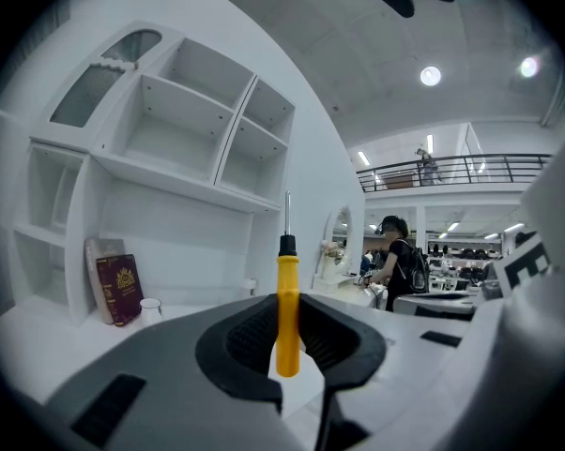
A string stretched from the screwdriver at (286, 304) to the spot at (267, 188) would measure 24.2 inches.
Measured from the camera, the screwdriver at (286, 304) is 3.8 inches away.
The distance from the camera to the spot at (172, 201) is 19.9 inches.
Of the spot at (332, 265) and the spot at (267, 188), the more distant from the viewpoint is the spot at (332, 265).
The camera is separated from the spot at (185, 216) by 21.4 inches.
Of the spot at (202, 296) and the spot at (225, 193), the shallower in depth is the spot at (225, 193).
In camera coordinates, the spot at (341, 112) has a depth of 150.5 inches.
